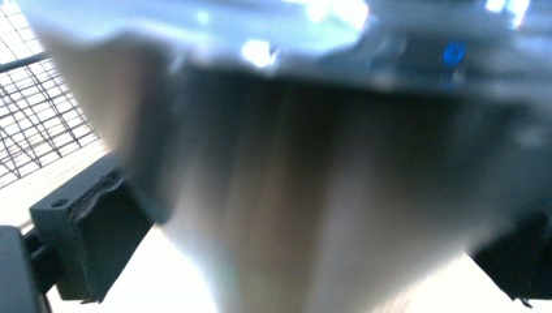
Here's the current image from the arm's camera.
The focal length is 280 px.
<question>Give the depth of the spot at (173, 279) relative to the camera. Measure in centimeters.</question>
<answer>15.6</answer>
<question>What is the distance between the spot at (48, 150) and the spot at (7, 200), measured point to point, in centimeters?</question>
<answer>4.2</answer>
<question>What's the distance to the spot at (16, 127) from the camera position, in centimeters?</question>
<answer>22.1</answer>
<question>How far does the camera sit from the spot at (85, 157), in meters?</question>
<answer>0.205</answer>
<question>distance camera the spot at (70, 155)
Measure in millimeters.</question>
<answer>205</answer>
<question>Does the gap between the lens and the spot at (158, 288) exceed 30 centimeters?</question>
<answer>no</answer>
